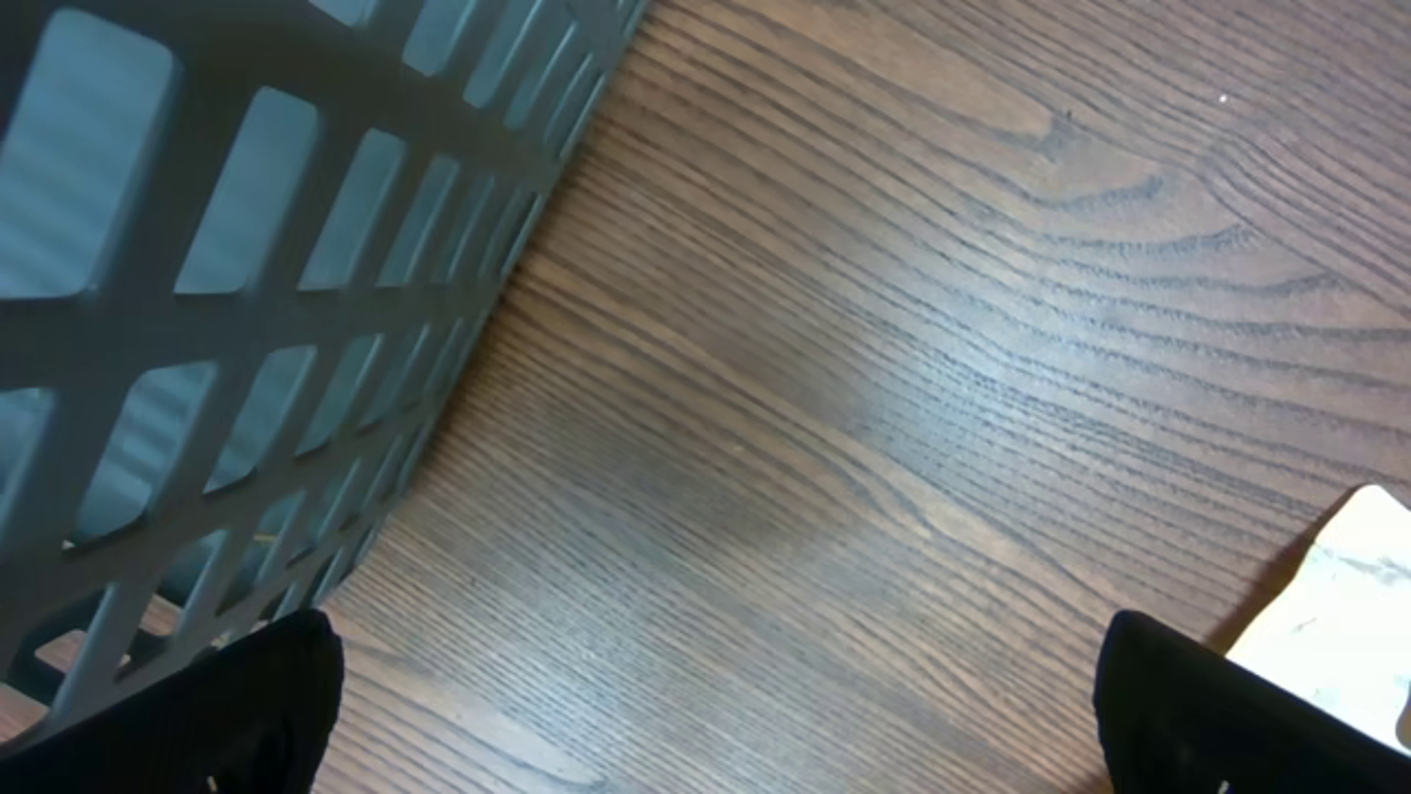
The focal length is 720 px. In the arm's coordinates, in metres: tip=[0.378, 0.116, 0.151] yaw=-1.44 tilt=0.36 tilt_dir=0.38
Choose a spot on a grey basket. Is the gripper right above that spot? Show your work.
Grey basket: at (199, 173)
Where the gripper would land: (749, 447)
Offset right in the image: about -0.053 m
Offset up in the image: about 0.059 m
Image right, in the arm's axes = (cos(yaw), sin(yaw)) = (cos(-1.44), sin(-1.44)) = (0.130, -0.991)
Image up, in the arm's axes = (-sin(yaw), cos(yaw)) = (0.991, 0.130)
Move = offset right * image right + offset up * image up = -0.053 * (0.130, -0.991) + 0.059 * (0.991, 0.130) = (0.052, 0.060) m
New position = tip + move = (0.378, 0.116) + (0.052, 0.060) = (0.430, 0.176) m
Distance to move = sqrt(0.052^2 + 0.060^2) = 0.079 m
Lined up (within 0.02 m)? 0.079 >= 0.02, so no
